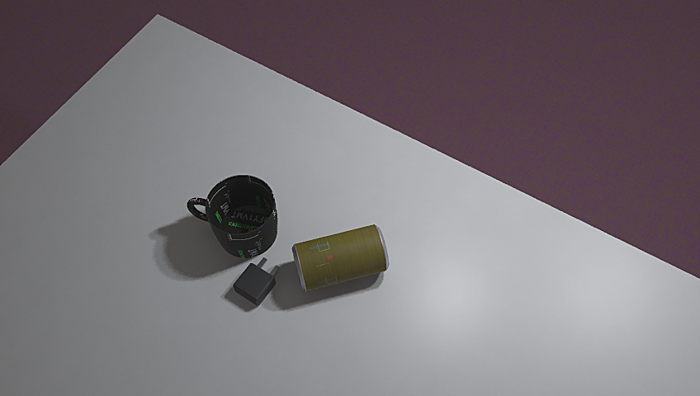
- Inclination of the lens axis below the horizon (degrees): 59°
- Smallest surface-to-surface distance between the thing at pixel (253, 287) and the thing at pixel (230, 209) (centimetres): 1.1 centimeters
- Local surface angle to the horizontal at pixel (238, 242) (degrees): 89°
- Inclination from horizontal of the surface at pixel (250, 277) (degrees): 0°
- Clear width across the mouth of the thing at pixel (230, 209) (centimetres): 9.2 centimeters
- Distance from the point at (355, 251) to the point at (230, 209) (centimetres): 21.6 centimeters
